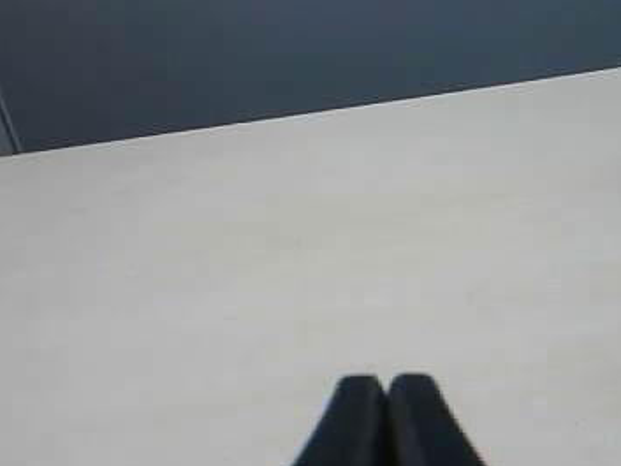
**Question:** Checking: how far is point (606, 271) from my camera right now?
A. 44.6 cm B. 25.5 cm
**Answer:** A.

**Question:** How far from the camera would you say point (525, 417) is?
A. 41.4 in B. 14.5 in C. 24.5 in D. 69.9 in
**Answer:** B.

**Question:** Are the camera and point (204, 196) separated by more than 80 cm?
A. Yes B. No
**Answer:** B.

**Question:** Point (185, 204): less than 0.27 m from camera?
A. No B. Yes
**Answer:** A.

